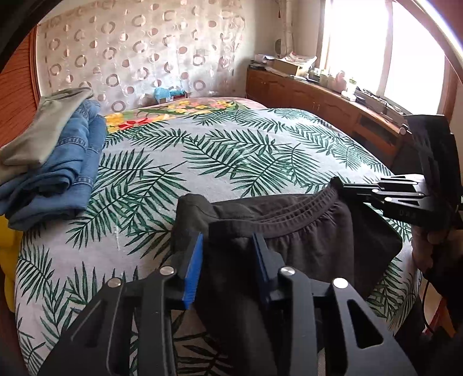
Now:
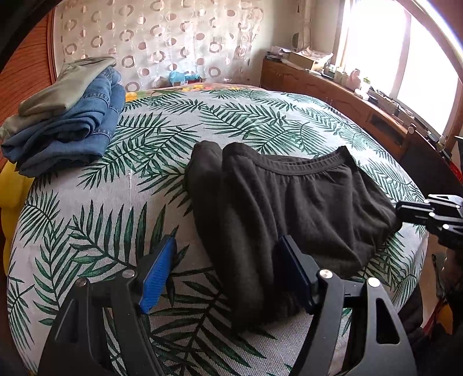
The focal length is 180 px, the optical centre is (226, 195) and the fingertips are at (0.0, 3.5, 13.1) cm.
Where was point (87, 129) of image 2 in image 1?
[66, 182]
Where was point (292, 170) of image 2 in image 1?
[290, 226]
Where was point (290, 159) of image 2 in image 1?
[284, 202]
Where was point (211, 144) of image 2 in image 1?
[197, 198]
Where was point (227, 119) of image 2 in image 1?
[213, 153]
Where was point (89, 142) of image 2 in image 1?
[71, 194]
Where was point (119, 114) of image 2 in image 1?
[99, 153]
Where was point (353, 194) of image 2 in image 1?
[353, 233]
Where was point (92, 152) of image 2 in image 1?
[75, 207]
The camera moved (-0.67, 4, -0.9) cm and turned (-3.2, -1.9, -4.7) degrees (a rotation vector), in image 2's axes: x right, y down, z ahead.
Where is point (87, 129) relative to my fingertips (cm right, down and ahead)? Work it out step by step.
Match in image 1: (66, 182)
Lens distortion: too large to triangulate
Estimated depth: about 14.9 cm
Right of the camera: about -16.1 cm
Down from the camera: about -7.6 cm
Offset = (right, down, depth) - fingertips = (-16.1, -7.6, 14.9) - (0.0, 3.5, 13.1) = (-16.1, -11.1, 1.8) cm
Would the fingertips close on that exact spot? no
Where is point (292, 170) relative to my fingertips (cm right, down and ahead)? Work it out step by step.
Match in image 1: (290, 226)
Lens distortion: small
Without the rotation = (290, 226) rotated by (3.2, 1.9, 4.7) degrees = (294, 221)
Disparity in y = 221 - 170 = 51 px
Pixels from centre = 221 - 195 = 26 px
Depth = (focal length * move down - pixels from centre * move ahead) / disparity = (180 * 4 - 26 * (-0.9)) / 51 = (720 - (-23.4)) / 51 = 743.4 / 51 = 14.6 cm
Right of the camera: about 5.6 cm
Down from the camera: about -2.1 cm
Offset = (right, down, depth) - fingertips = (5.6, -2.1, 14.6) - (0.0, 3.5, 13.1) = (5.6, -5.6, 1.5) cm
Would the fingertips close on that exact spot? no
